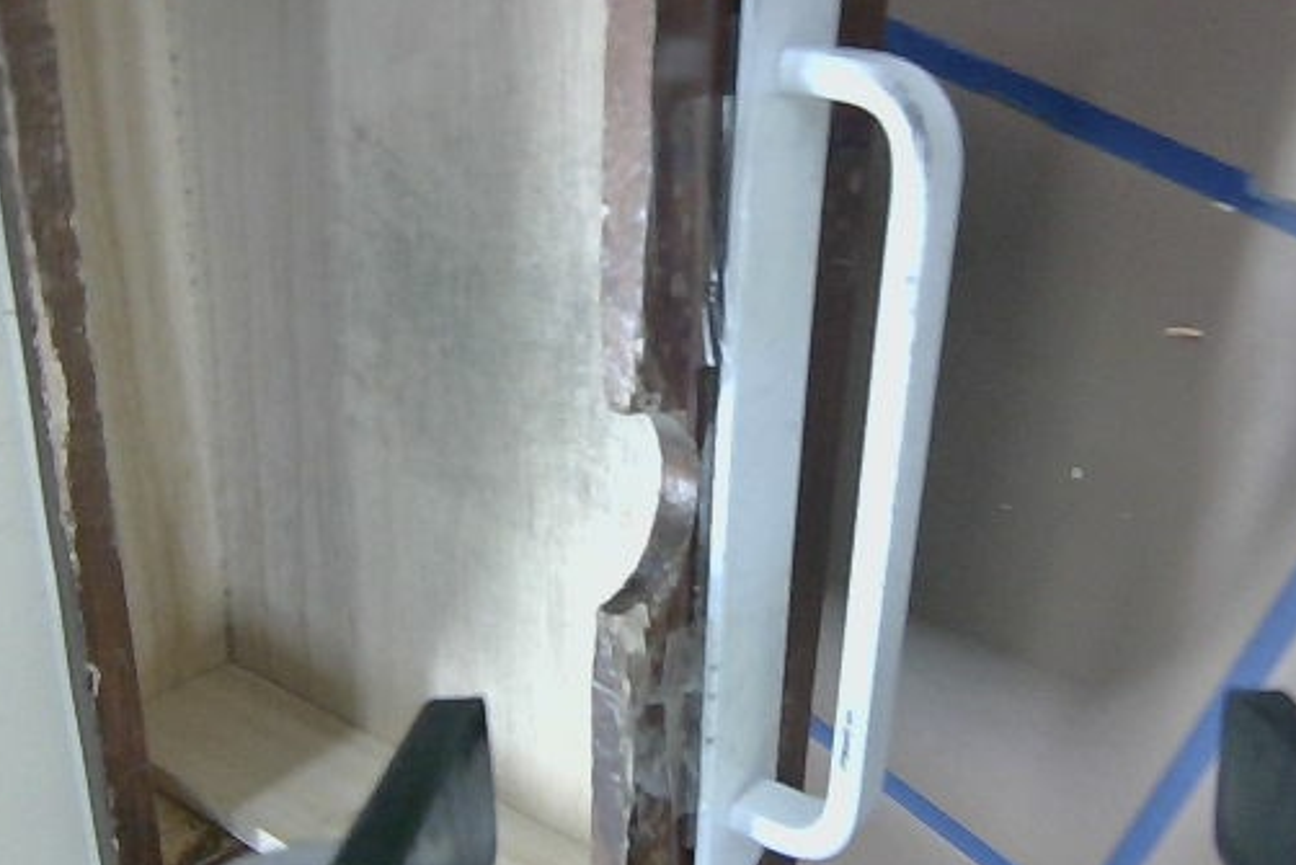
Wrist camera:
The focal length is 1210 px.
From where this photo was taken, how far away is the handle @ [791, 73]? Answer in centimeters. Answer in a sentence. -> The range from the camera to the handle @ [791, 73] is 20.1 centimeters.
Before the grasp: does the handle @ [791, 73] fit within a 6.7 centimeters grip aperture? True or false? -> true
